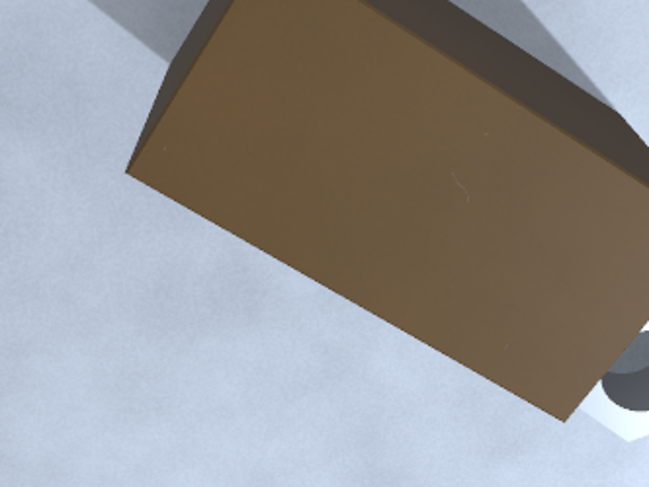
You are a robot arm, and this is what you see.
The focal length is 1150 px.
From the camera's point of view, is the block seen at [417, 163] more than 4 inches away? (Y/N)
Y.
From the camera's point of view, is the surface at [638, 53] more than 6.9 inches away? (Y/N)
Y.
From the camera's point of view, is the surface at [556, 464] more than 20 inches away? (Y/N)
N.
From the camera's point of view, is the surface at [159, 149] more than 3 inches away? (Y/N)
Y.
